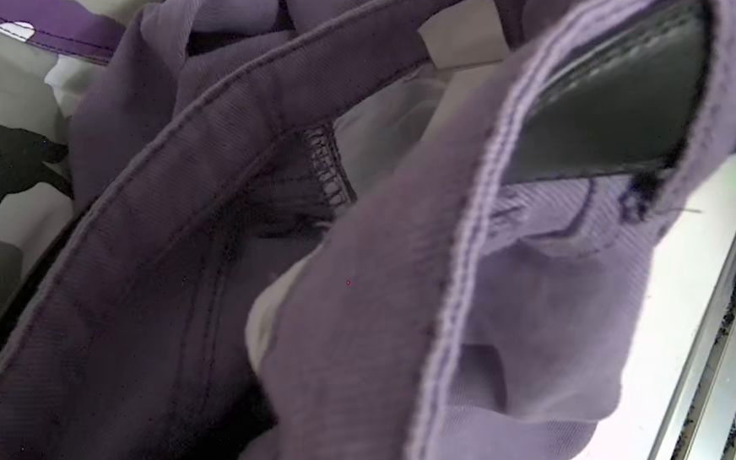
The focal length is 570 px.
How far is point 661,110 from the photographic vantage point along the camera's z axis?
0.098 m

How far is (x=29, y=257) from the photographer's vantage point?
9.29 inches

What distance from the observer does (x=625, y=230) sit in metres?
0.108

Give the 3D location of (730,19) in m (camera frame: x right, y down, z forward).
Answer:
(0.062, -0.034, 0.095)

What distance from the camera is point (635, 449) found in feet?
1.259

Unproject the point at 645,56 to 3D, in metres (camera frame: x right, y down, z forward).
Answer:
(0.046, -0.027, 0.092)

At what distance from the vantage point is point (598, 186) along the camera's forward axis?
0.345ft

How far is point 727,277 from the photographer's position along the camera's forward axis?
0.440 meters

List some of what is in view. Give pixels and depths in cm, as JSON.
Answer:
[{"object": "belt", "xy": [618, 95], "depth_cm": 9.4}]

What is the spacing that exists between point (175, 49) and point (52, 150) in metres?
0.090

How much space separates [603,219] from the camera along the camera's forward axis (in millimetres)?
106

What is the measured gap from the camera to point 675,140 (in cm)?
10.2
